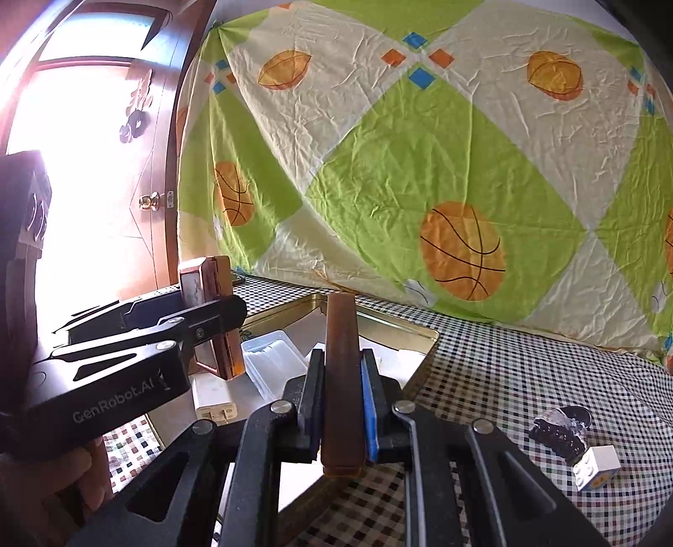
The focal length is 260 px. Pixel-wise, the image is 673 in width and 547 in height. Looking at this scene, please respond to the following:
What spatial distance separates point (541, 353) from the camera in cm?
31.9

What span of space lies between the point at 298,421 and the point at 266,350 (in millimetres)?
174

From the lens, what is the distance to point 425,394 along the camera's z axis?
255 mm

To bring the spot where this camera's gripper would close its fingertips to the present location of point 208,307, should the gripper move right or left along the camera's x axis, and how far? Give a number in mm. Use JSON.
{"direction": "left", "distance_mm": 68}

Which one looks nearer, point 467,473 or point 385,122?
point 467,473

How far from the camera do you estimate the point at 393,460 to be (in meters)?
0.064

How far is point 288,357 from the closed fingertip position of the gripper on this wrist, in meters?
0.130

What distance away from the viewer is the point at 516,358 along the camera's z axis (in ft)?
1.027

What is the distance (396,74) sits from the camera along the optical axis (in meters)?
0.336

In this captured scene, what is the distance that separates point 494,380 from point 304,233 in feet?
1.431

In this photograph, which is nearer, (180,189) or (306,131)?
(306,131)

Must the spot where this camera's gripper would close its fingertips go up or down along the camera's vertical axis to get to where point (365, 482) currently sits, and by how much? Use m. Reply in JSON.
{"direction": "down", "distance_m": 0.107}

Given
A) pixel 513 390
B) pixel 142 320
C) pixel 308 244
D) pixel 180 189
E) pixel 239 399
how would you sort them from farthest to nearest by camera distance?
1. pixel 180 189
2. pixel 308 244
3. pixel 513 390
4. pixel 239 399
5. pixel 142 320

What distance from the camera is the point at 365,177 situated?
0.420m

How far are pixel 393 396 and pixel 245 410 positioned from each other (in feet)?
0.578

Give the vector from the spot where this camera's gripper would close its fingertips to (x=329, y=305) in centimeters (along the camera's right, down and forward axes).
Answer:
(-0.6, -2.8, 1.0)

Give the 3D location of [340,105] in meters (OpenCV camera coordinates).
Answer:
(0.002, -0.344, 0.394)

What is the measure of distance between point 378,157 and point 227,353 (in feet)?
1.289

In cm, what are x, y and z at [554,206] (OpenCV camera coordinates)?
(34.8, -13.5, 29.4)

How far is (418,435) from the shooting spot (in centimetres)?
6.4

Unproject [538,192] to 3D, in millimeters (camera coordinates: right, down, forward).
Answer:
(319, -156, 302)

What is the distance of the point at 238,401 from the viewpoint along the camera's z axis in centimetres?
21.8

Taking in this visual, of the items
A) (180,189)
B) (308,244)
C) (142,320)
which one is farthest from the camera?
(180,189)

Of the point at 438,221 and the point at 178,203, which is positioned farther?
the point at 178,203

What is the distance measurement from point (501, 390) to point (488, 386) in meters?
0.019

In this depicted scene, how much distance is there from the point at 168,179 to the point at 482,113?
2.698 feet

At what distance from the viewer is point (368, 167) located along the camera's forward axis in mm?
412
